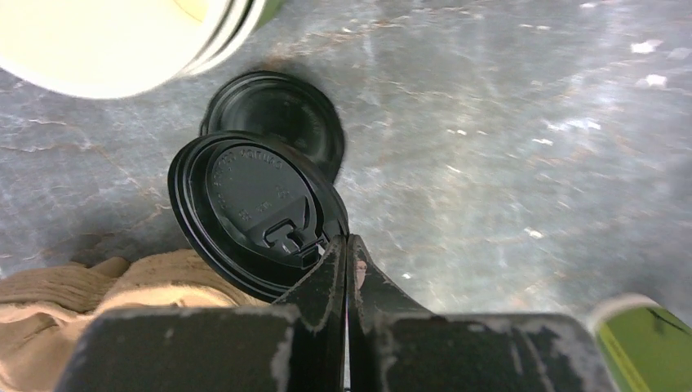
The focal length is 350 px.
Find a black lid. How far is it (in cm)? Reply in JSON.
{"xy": [268, 104], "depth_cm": 22.8}
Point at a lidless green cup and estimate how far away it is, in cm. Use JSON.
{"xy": [642, 336], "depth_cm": 27.1}
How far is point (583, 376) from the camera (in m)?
0.030
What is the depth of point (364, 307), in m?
0.075
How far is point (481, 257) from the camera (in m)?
0.294
